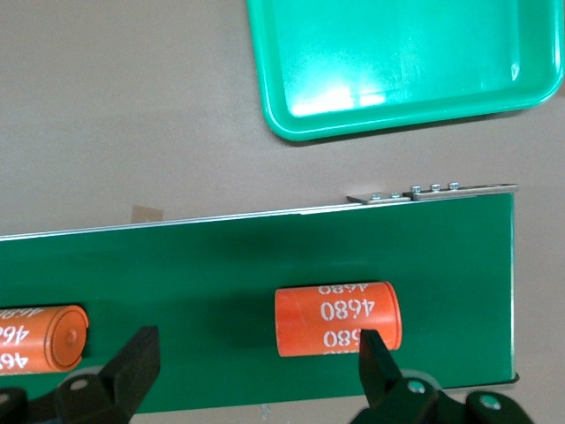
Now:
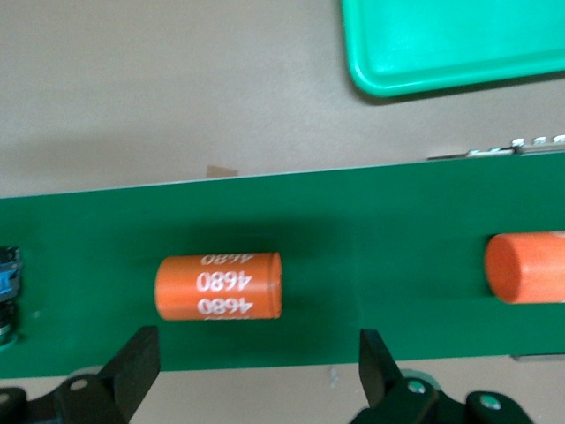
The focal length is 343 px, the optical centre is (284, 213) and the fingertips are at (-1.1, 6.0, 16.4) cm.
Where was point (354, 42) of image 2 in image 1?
[267, 90]
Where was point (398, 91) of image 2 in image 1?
[313, 135]
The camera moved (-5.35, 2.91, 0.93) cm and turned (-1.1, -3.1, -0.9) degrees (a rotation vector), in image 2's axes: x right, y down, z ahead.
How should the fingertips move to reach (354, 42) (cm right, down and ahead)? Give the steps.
In image 1: (267, 90)
Lens distortion: small
Corrected for the turn = (267, 90) rotated by (1.1, 3.1, 0.9) degrees = (288, 83)
Disparity in x = 288 − 354 = -66 px
Pixels from centre = 288 − 284 = 4 px
Depth = (focal length × move right − pixels from centre × move ahead) ÷ disparity = (343 × (-5.35) − 4 × 0.93) ÷ (-66) = (-1835.05 − 3.72) ÷ (-66) = -1838.77 ÷ (-66) = 27.9 cm
Right of the camera = (x − centre x) × depth ÷ focal length = (354 − 284) × 27.9 ÷ 343 = 5.7 cm
Down from the camera = (y − centre y) × depth ÷ focal length = (42 − 213) × 27.9 ÷ 343 = -13.9 cm
Offset = (right, down, depth) − fingertips = (5.7, -13.9, 27.9) − (-1.1, 6.0, 16.4) = (6.8, -19.9, 11.5) cm
If I closed now, would that point be between the fingertips? no
